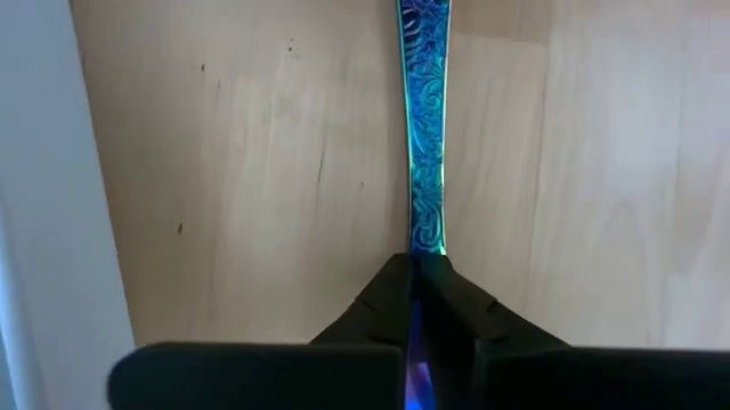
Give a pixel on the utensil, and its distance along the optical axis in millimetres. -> x=426, y=138, 96 millimetres
